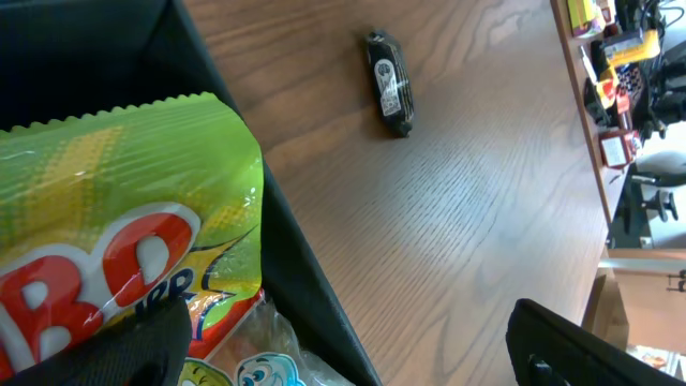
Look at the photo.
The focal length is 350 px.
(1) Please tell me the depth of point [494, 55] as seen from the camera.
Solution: 414 mm
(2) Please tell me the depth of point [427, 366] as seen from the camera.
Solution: 280 mm
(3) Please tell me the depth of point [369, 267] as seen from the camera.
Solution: 247 mm
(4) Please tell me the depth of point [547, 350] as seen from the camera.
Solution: 75 mm
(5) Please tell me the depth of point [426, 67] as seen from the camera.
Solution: 315 mm
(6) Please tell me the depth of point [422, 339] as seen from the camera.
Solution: 280 mm
